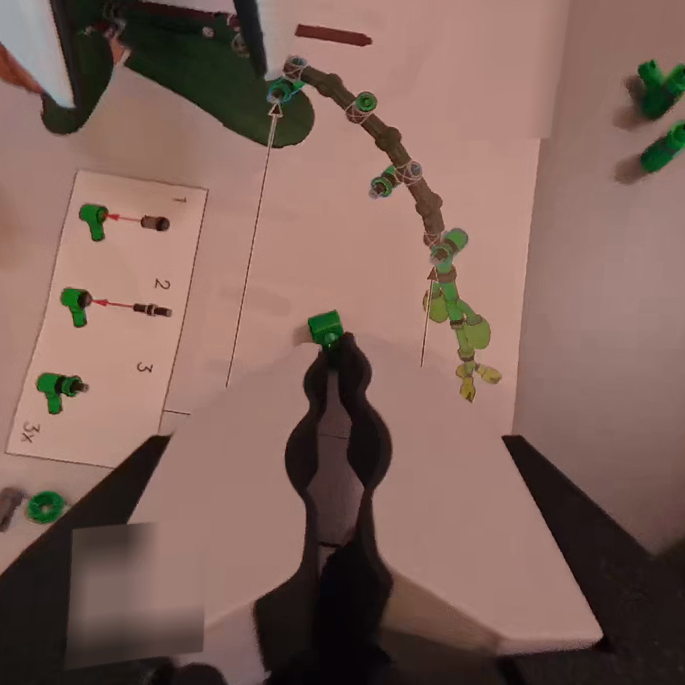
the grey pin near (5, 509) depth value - 13.1 cm.
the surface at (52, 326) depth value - 14.6 cm.
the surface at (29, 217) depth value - 15.3 cm.
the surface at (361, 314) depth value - 15.1 cm.
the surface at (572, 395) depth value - 14.9 cm.
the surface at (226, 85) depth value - 16.5 cm.
